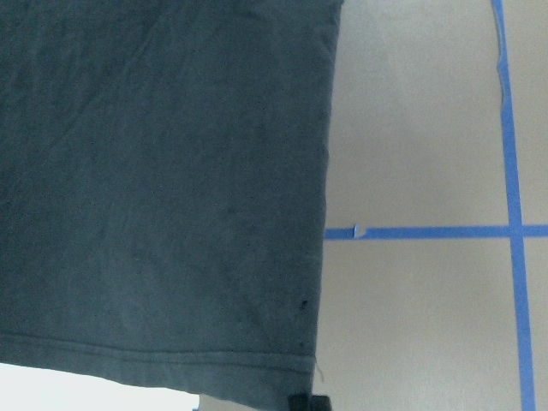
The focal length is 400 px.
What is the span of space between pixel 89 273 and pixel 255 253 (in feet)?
0.41

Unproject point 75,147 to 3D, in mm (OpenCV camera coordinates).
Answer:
(-159, -45, 316)

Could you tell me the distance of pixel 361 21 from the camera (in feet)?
1.16

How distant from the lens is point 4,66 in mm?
337

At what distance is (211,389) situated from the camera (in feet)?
0.84

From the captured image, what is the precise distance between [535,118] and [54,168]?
0.39 meters

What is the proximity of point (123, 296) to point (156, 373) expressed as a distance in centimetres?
5.8

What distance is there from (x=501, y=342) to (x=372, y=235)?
0.12 metres

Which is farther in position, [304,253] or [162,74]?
[162,74]

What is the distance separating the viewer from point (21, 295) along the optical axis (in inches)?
11.57

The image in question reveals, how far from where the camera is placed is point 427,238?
1.051 ft

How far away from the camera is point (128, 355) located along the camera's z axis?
275 millimetres

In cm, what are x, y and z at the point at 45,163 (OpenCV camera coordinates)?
(-18.3, -3.3, 31.6)

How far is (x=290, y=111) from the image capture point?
0.981 ft

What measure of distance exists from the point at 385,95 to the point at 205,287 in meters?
0.22

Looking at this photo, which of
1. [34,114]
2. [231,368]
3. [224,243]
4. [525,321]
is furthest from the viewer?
[34,114]

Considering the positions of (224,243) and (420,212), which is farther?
(420,212)

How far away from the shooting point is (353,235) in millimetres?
327

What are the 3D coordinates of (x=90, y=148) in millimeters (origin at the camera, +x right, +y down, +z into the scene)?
(-147, -44, 314)

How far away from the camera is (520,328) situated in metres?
0.30

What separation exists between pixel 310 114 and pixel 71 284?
0.22 metres

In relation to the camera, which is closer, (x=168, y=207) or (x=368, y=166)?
(x=168, y=207)

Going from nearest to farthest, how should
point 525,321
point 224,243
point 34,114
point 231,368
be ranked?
point 231,368
point 224,243
point 525,321
point 34,114
